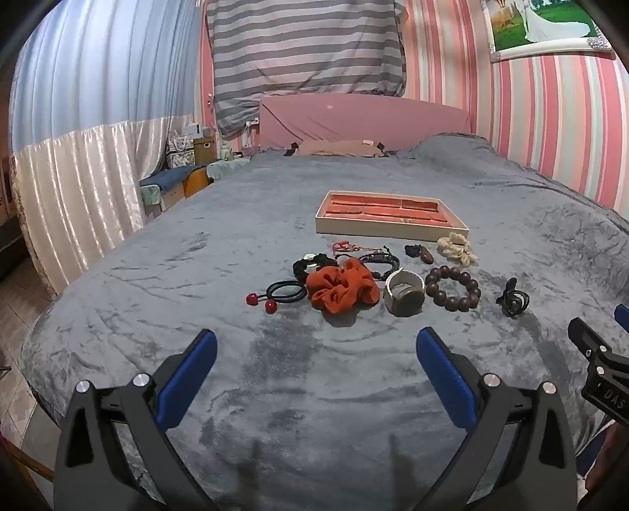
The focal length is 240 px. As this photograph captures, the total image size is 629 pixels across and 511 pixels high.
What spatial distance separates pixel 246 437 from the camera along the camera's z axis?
0.516 feet

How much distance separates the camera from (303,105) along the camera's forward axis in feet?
6.004

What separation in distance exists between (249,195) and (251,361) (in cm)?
65.3

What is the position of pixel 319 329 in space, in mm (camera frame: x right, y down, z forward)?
(5, 83, 274)

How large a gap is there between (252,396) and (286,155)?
5.706 feet

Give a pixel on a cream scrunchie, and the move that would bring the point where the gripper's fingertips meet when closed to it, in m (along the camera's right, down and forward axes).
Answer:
(457,248), offset (0.255, -0.052, 0.253)

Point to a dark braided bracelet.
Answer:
[379,261]

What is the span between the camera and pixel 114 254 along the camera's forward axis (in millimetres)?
434

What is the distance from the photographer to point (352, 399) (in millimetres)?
190

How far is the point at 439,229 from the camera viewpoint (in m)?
0.453

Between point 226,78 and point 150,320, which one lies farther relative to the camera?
point 226,78

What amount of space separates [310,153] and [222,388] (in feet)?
5.815

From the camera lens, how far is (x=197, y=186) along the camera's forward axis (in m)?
1.869

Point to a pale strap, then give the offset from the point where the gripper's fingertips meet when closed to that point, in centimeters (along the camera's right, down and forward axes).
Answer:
(405, 293), offset (10.8, 0.9, 14.6)

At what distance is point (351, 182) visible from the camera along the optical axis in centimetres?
92.1

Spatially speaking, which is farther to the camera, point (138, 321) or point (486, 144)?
point (486, 144)

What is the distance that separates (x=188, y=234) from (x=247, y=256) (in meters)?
0.203

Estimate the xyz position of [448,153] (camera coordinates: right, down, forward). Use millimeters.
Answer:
(897, -703, 1351)

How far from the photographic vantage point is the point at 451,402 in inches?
2.64

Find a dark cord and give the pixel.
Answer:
(422, 253)

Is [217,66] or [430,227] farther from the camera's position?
[217,66]
